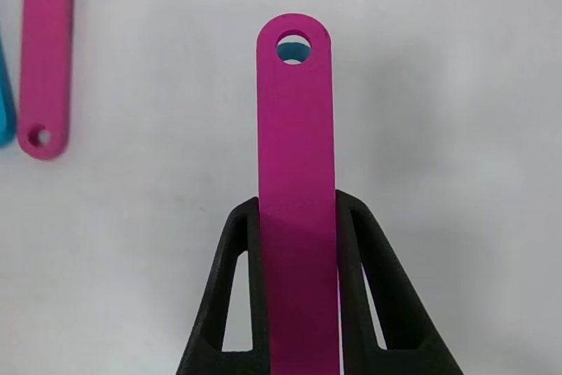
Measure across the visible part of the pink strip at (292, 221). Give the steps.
Physical size ≈ 2.0 cm
Opposite edges: (259, 223), (336, 220)
Apparent size = sqrt((336 - 259)^2 + (223 - 220)^2) = 77 px
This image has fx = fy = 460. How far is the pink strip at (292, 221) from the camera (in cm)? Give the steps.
Distance = focal length * physical size / apparent size = 460 * 2.0 / 77 = 11.9 cm
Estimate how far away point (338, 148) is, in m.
0.176
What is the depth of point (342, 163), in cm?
17.6
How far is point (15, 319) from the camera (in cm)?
17.9
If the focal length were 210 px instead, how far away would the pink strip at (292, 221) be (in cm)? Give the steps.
Distance = focal length * physical size / apparent size = 210 * 2.0 / 77 = 5.5 cm
